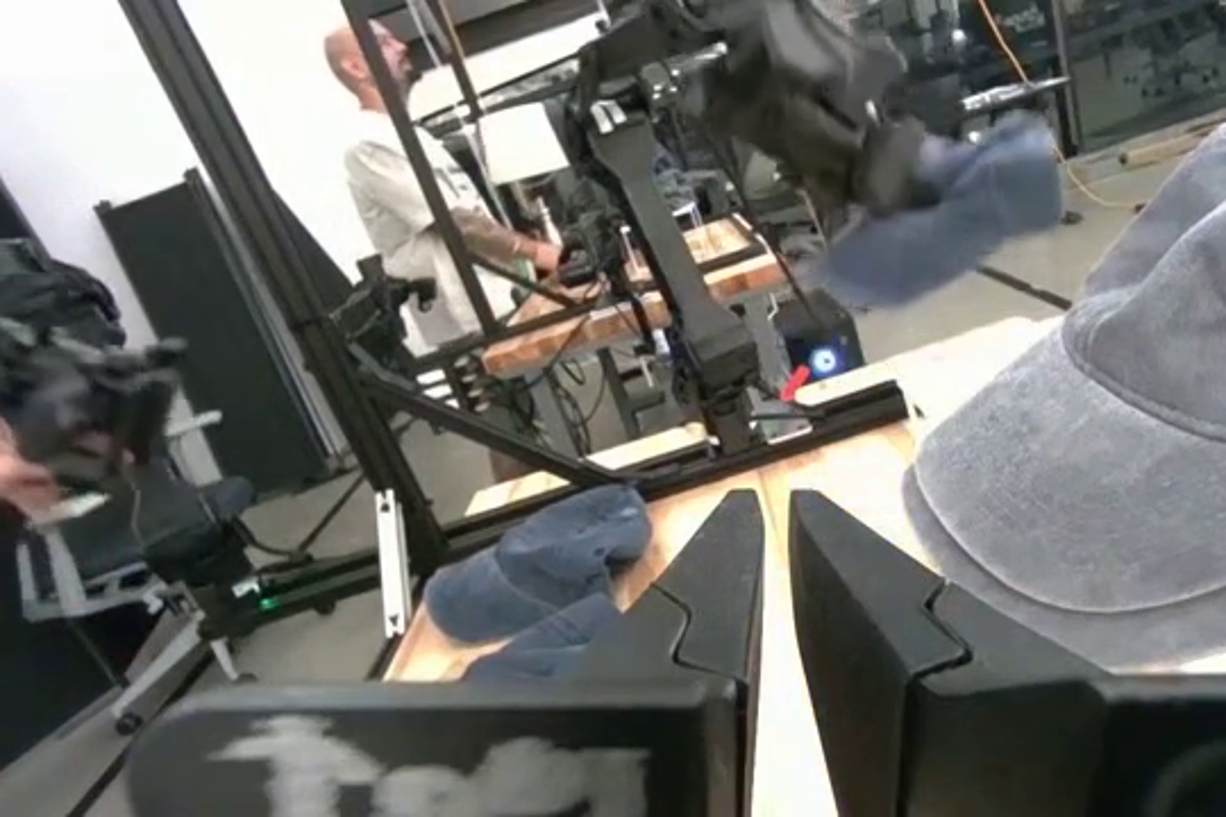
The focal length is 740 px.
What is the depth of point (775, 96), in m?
0.496
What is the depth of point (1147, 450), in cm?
23.1
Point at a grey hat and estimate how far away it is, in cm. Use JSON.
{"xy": [1193, 443], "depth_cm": 22.5}
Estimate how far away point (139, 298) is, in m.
3.483
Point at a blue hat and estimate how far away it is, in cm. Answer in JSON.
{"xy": [498, 591], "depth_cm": 65.2}
